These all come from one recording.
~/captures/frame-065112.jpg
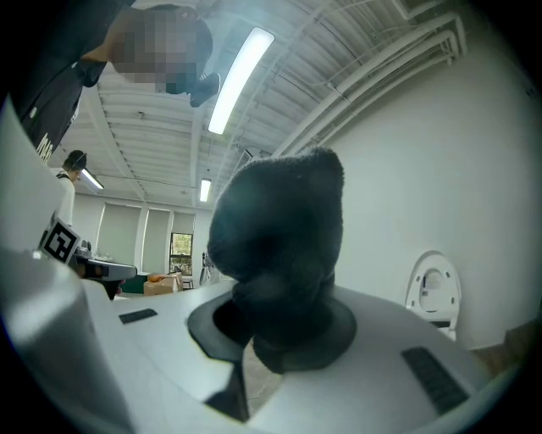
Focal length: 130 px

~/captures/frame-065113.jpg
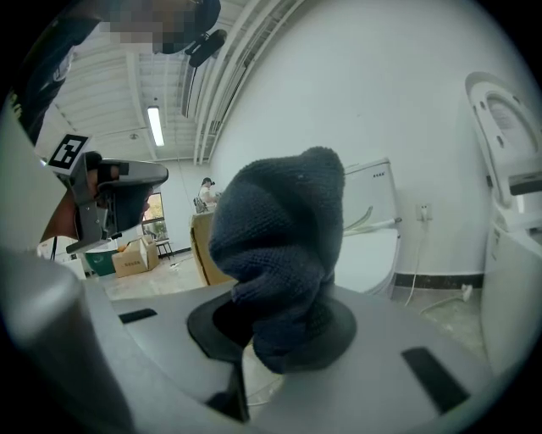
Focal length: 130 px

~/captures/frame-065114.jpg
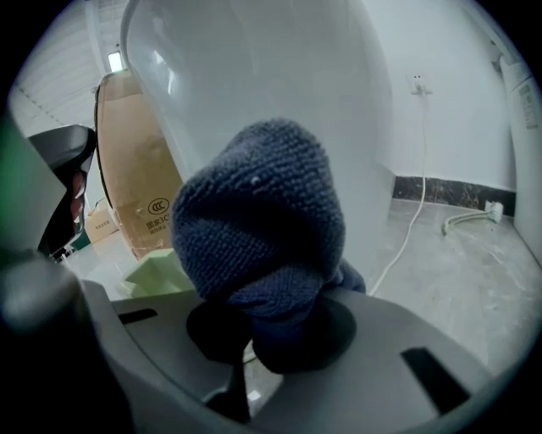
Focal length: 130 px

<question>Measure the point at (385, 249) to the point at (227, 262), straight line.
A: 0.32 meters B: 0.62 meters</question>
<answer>A</answer>
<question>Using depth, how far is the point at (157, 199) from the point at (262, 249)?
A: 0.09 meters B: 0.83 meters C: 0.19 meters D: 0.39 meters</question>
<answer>D</answer>
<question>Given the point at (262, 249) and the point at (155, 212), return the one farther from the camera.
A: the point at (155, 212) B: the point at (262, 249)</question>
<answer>A</answer>
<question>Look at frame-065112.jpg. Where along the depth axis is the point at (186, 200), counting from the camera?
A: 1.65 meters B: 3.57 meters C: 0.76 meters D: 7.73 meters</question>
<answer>B</answer>
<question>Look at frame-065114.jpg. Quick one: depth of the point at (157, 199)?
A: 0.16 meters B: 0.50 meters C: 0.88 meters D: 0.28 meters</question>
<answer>D</answer>
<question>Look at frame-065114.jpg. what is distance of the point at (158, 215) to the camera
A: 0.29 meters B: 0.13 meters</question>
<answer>A</answer>
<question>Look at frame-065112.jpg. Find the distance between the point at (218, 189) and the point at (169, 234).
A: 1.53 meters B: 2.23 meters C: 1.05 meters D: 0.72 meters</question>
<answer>B</answer>
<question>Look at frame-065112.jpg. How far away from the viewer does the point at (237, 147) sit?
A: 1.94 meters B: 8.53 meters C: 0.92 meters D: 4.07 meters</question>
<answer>A</answer>
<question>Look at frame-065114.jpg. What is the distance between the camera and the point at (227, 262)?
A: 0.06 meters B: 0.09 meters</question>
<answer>A</answer>
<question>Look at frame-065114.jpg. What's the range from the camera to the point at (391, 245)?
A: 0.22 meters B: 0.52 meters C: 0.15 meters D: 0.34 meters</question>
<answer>A</answer>
